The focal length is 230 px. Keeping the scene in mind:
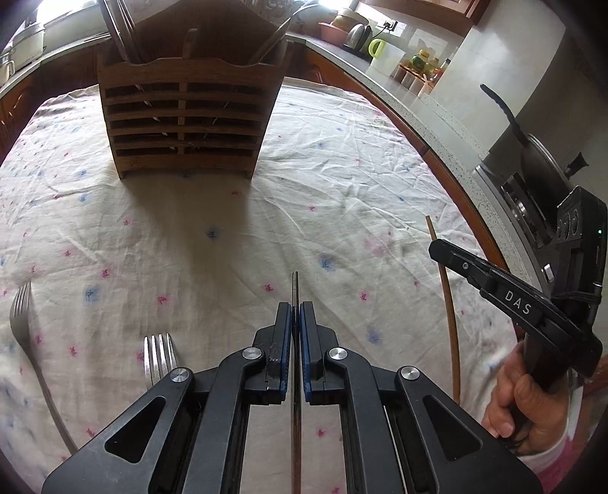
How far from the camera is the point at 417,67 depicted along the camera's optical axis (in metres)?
0.78

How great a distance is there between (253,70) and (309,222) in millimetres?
142

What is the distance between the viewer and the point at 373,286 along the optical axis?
0.20m

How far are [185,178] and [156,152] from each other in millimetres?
39

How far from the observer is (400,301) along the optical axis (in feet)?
0.67

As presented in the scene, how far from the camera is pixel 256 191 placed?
218mm

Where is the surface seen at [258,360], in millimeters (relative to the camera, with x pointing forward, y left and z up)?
(70, 11, -36)

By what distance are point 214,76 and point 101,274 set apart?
0.546 feet

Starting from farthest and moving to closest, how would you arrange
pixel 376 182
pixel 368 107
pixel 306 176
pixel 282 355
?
1. pixel 368 107
2. pixel 376 182
3. pixel 306 176
4. pixel 282 355

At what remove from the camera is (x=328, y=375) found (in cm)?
6.8

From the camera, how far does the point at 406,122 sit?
1.557 ft

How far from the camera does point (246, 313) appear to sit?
0.16m

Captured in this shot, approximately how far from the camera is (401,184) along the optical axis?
1.042ft

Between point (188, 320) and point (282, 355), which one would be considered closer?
point (282, 355)

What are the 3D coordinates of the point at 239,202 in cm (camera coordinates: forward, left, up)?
(20.4, 4.7, 4.2)

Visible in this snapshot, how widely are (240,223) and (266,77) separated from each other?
0.12m

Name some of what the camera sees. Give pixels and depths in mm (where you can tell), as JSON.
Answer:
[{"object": "tablecloth", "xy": [342, 171], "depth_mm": 280}, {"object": "dark metal chopstick", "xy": [295, 289]}, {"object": "wooden utensil holder", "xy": [182, 122], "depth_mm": 154}]

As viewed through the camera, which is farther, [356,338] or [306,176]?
[306,176]
